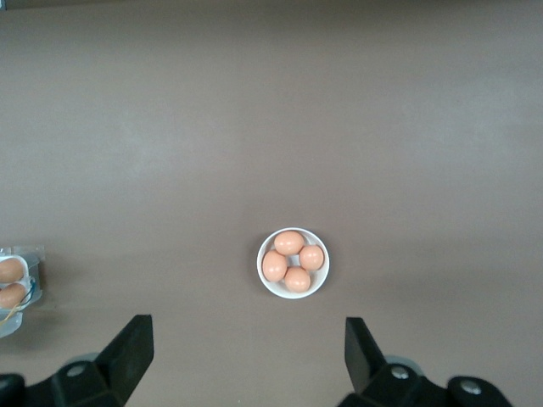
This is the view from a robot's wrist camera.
**Question:** How far does the hand need to go straight ahead to be even with the bowl seen at (x=317, y=275)?
1. 25.2 centimeters
2. 38.5 centimeters
**Answer:** 2

**Question:** How far away along the pointing direction is the egg seen at (x=297, y=277) from the gripper fingertips?
1. 7.8 centimeters
2. 36.1 centimeters
3. 16.7 centimeters
**Answer:** 2

**Question:** is the bowl seen at (x=317, y=275) left of the jaws
1. Yes
2. No
**Answer:** 2

**Question:** How far left or right should I steer the arm to line up with the egg seen at (x=297, y=277)?
1. 5.3 centimeters right
2. 5.3 centimeters left
**Answer:** 1

